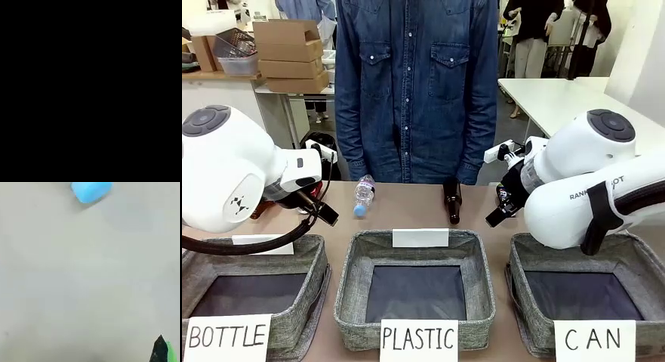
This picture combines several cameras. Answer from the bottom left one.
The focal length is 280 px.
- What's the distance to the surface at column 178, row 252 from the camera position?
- 0.24 m.
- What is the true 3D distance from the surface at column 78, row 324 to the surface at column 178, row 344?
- 0.09 m.
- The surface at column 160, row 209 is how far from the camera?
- 0.24 m.
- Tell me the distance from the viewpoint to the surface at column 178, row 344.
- 0.23 m.
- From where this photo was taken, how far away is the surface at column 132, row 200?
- 0.24 m.
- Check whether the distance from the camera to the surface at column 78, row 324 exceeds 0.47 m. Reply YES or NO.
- NO.
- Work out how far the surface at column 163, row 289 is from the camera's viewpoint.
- 0.24 m.
